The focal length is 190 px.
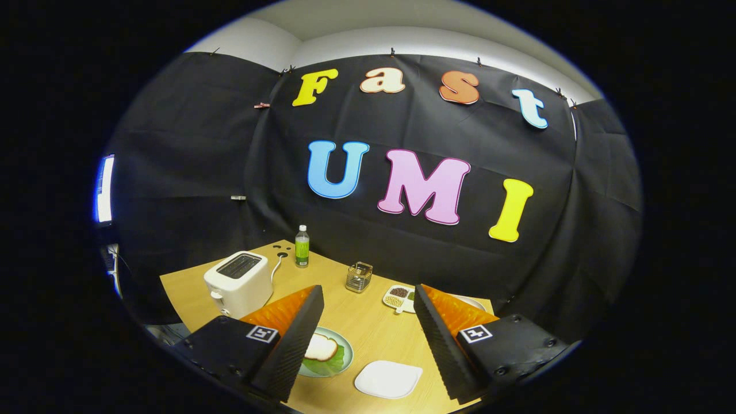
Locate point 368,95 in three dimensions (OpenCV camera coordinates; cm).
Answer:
(-2.5, -68.5, 76.5)

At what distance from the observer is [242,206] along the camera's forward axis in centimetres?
107.8

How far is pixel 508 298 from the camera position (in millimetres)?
675

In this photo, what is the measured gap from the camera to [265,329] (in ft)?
0.209

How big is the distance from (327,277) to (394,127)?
80.9 centimetres

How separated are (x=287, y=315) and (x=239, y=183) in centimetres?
130.1

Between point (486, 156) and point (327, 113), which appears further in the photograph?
point (327, 113)

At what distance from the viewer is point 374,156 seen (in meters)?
0.807

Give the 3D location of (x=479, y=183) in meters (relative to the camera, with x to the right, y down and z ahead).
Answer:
(0.429, -0.145, 0.669)

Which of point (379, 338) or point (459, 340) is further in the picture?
point (379, 338)

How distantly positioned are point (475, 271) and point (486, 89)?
0.980m

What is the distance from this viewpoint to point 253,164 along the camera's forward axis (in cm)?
104.2

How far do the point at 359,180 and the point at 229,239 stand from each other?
0.999 meters

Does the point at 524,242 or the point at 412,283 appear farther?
the point at 412,283

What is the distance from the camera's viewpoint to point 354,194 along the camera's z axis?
0.866 m

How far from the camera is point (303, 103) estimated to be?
2.952 ft

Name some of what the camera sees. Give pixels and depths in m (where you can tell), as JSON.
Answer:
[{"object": "table", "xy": [368, 328], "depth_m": 0.475}, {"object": "greens", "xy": [336, 362]}]

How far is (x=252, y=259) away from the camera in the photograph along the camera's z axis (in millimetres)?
477
